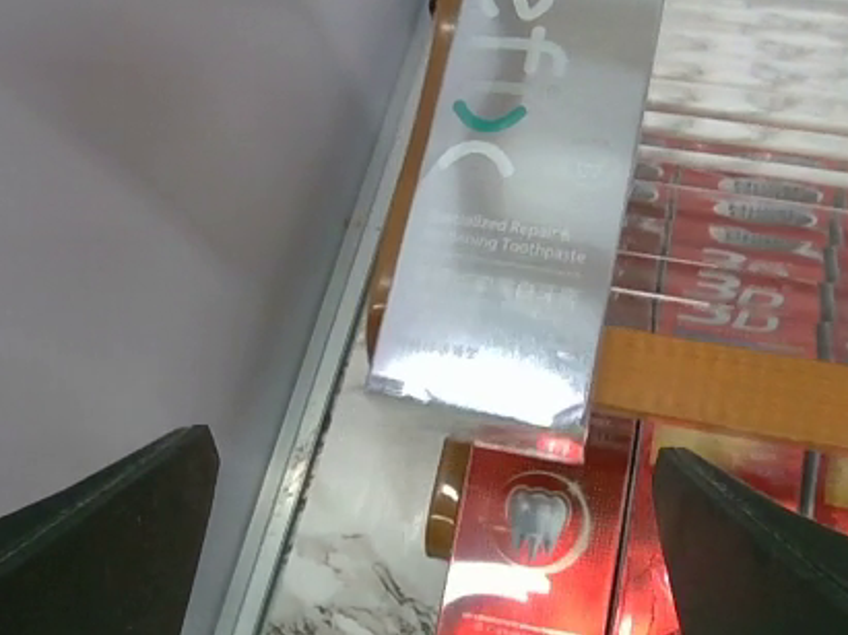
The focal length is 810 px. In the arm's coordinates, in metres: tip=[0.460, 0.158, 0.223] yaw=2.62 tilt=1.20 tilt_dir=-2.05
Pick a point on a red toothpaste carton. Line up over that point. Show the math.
Red toothpaste carton: at (533, 559)
Spot straight below the gripper: (486, 548)
Offset right in the picture ≈ 0.016 m
Offset up in the picture ≈ -0.004 m
Picture right, in the arm's axes = (cos(yaw), sin(yaw)) = (cos(2.62), sin(2.62)) = (-0.867, 0.498)
Picture up, in the arm's axes = (-sin(yaw), cos(yaw)) = (-0.498, -0.867)
Move = offset right * picture right + offset up * picture up = 0.016 * (-0.867, 0.498) + (-0.004) * (-0.498, -0.867) = (-0.012, 0.011) m
Goal = tip + move = (0.460, 0.158) + (-0.012, 0.011) = (0.448, 0.169) m
Distance to move = sqrt((-0.012)^2 + 0.011^2) = 0.016 m
Already lined up (within 0.02 m)? 0.016 < 0.02, so yes
